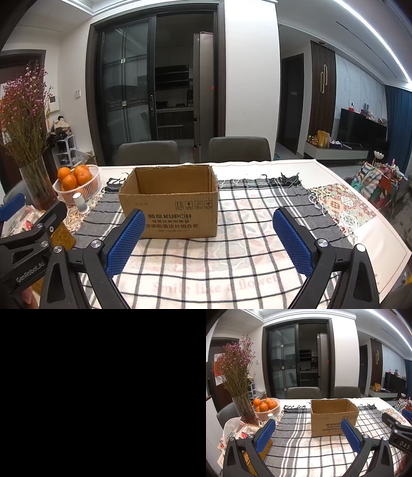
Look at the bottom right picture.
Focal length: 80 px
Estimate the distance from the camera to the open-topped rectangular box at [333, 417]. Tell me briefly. 324 mm from the camera.
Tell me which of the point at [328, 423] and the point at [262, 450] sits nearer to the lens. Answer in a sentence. The nearer one is the point at [262, 450].
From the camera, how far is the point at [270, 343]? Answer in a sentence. That's 1369 mm.
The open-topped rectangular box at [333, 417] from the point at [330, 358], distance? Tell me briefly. Straight line: 1471 mm.
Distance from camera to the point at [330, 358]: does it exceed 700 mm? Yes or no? yes
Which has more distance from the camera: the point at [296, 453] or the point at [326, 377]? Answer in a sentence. My answer is the point at [326, 377].
